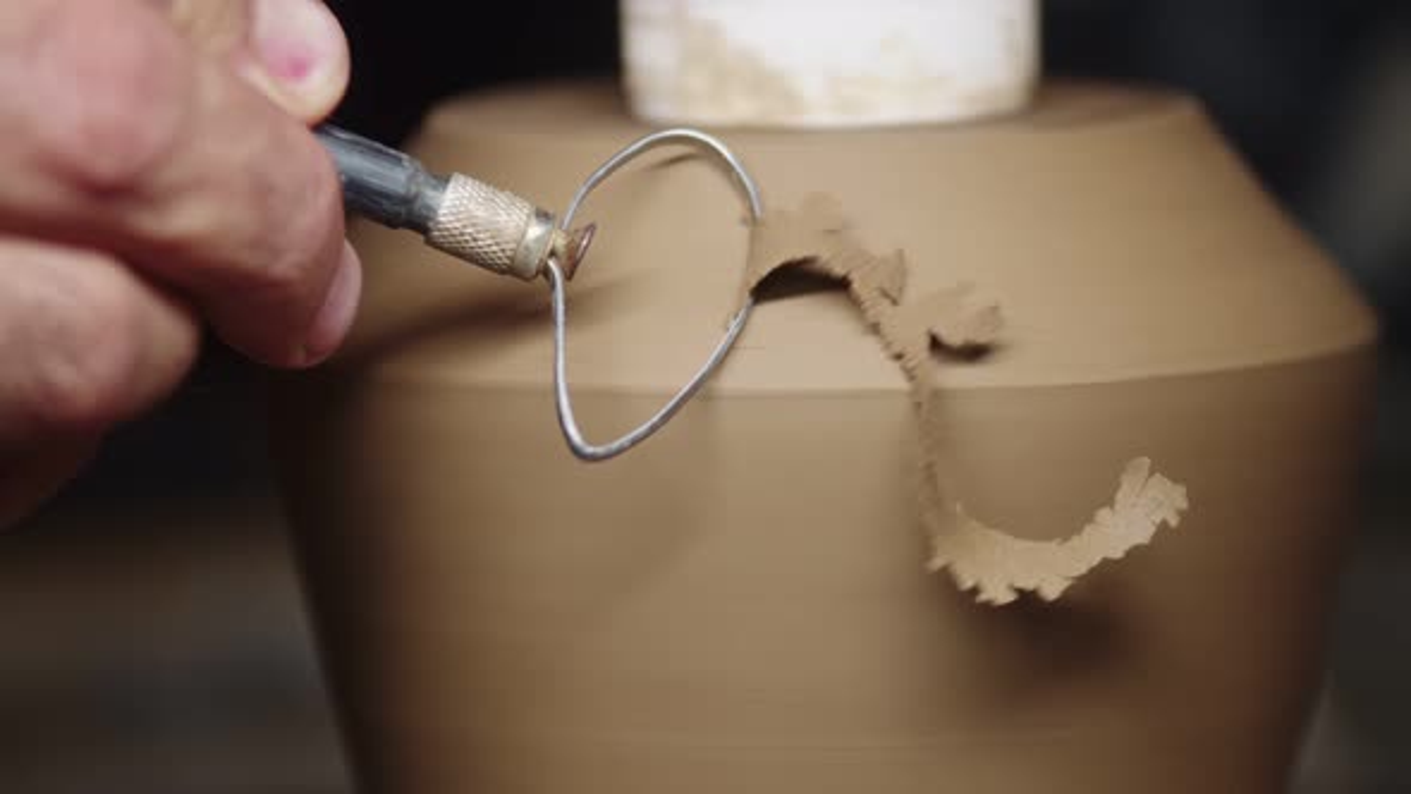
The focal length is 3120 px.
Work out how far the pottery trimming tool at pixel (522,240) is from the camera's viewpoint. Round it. 39 cm.
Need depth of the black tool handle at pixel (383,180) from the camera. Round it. 39 cm.
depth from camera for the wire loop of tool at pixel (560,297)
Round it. 40 cm.
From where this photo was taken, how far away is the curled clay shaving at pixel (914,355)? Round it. 40 cm.
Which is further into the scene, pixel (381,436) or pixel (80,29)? Pixel (381,436).
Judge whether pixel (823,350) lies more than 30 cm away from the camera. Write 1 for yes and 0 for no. 1
